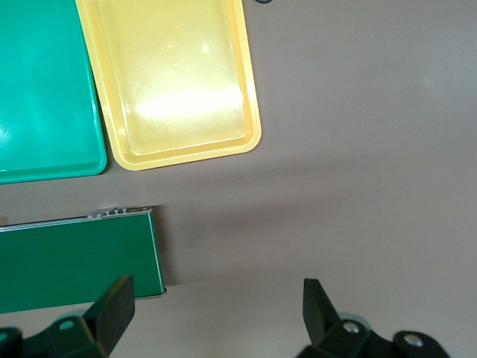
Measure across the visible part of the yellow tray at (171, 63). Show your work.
True size: about 26.4 cm
Opposite edges: (97, 86), (250, 63)
Size in the image = sqrt((250 - 97)^2 + (86 - 63)^2) = 155 px
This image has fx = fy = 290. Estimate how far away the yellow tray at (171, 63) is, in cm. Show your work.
Distance from the camera = focal length * true size / size in the image = 290 * 26.4 / 155 = 49.4 cm
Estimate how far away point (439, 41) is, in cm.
51.7
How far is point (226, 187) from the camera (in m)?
0.549
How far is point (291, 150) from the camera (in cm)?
54.1
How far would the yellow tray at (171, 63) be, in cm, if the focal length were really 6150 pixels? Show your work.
Distance from the camera = focal length * true size / size in the image = 6150 * 26.4 / 155 = 1047.5 cm
